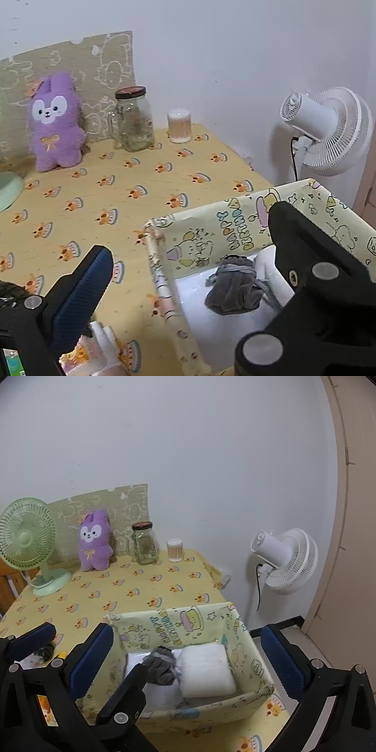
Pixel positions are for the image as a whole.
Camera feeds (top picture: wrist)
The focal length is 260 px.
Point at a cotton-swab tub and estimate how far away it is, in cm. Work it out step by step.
Position in the image: (178, 125)
Edge pixels: (178, 109), (180, 143)
Span in pixels = sqrt((180 - 178)^2 + (143 - 109)^2) = 34 px
Actual span: about 8.2 cm
Distance = focal length * actual span / span in pixels = 260 * 8.2 / 34 = 62.7 cm
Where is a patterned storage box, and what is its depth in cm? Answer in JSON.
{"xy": [366, 230], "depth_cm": 21.1}
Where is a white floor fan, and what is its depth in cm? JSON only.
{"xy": [333, 130], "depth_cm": 69.6}
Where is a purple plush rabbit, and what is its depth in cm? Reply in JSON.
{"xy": [56, 123], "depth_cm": 48.3}
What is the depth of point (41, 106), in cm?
47.4
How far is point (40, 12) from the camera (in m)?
0.42
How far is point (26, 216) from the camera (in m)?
0.37
